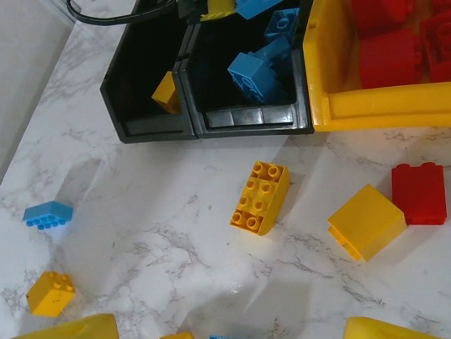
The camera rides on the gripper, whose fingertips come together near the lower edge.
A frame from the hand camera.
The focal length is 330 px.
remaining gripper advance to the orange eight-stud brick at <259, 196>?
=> 19.2 centimetres.
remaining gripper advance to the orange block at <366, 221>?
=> 12.7 centimetres.
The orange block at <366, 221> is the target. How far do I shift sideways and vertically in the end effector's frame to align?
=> Right by 9.0 centimetres and down by 3.0 centimetres.
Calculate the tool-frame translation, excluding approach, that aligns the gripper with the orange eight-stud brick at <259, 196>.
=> Right by 2.4 centimetres and down by 4.0 centimetres.
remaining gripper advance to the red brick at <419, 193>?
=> 13.7 centimetres.
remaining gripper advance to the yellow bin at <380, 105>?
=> 17.5 centimetres.
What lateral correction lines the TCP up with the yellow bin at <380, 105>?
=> Right by 10.6 centimetres.
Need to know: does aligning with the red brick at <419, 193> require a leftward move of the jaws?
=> No.
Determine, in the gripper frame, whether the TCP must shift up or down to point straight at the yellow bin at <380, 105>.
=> Up.
